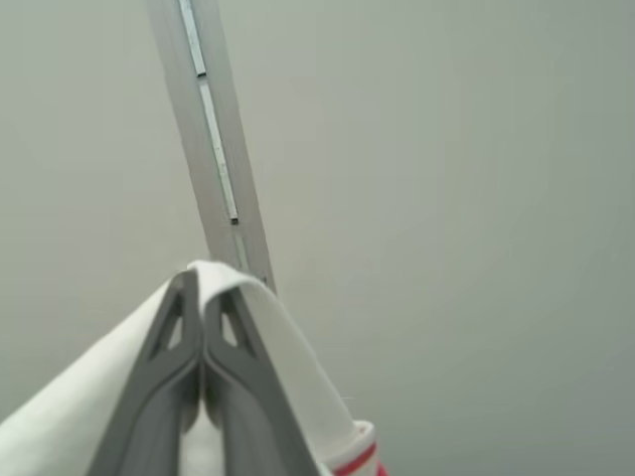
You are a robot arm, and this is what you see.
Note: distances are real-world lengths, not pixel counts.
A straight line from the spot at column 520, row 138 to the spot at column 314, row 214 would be 9 inches long.
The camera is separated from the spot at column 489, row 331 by 26 inches.
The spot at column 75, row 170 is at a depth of 24 inches.
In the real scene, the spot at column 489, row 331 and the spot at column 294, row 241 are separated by 10 inches, point to point.
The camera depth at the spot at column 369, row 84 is 23 inches.
